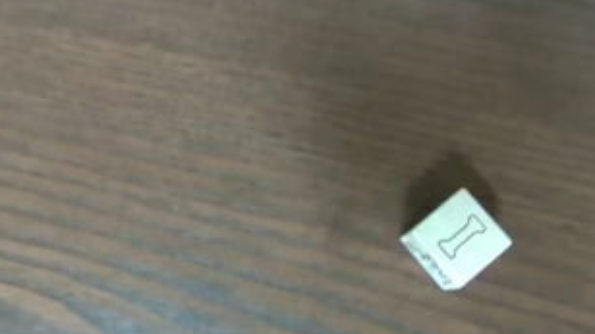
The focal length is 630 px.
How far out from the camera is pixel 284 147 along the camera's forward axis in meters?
0.299

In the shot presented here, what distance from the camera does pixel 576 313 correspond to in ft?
0.929

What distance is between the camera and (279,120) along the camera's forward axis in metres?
0.301

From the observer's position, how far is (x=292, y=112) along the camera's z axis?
0.302 metres

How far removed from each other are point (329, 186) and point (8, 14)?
18.3 centimetres

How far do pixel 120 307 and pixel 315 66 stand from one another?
0.147 meters

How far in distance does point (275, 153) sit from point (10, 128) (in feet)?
0.427

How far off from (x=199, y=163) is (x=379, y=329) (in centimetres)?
11.3

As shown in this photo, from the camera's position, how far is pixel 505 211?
293 millimetres

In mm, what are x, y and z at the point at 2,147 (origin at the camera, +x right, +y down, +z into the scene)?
(-143, -9, 297)

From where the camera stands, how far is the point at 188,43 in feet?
1.017

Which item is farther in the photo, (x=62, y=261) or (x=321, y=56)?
(x=321, y=56)

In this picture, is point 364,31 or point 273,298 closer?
point 273,298

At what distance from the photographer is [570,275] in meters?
0.287

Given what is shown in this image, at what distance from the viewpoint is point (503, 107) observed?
304 millimetres

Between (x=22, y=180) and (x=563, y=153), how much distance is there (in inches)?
10.07

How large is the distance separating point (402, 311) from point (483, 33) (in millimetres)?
139

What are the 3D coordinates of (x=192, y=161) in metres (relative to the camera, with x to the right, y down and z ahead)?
(-0.050, -0.003, 0.297)

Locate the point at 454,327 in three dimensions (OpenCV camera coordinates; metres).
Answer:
(0.070, 0.072, 0.281)

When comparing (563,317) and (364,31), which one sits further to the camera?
(364,31)

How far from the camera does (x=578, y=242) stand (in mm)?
290
